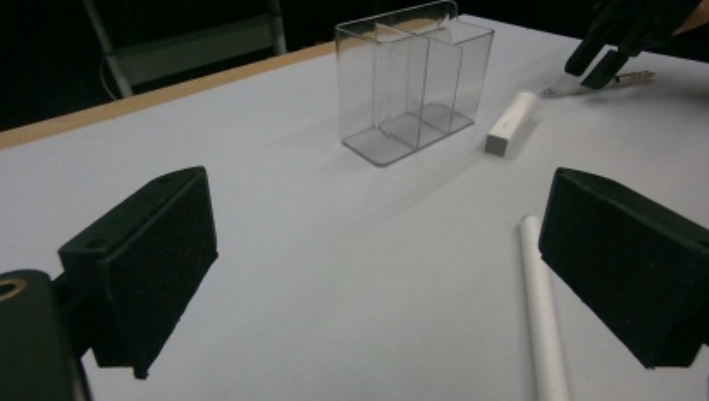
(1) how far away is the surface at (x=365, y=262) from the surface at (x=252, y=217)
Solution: 93 millimetres
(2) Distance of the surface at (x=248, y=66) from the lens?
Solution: 571 millimetres
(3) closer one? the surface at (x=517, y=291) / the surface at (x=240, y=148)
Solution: The surface at (x=517, y=291)
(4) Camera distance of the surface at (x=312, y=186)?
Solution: 298 millimetres
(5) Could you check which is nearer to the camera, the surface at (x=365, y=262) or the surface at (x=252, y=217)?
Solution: The surface at (x=365, y=262)
